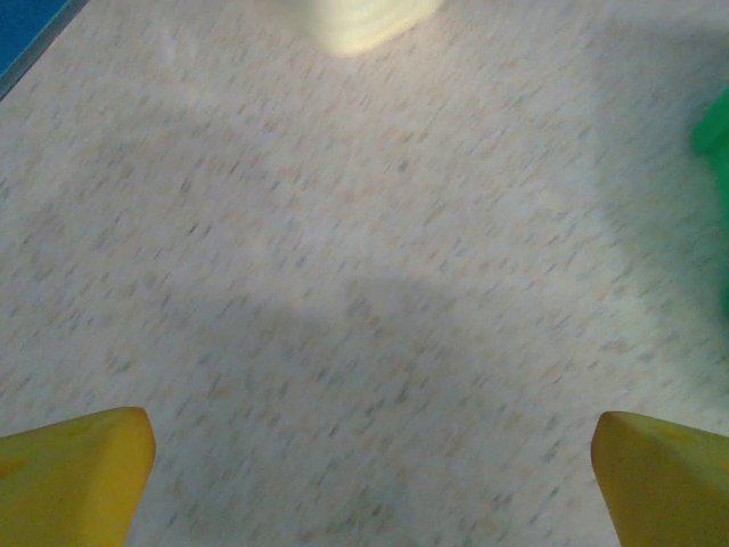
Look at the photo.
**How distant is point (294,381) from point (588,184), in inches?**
6.3 inches

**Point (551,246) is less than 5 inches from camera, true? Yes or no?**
No

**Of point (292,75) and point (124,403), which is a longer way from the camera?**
Point (292,75)

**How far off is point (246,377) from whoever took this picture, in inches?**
6.5 inches

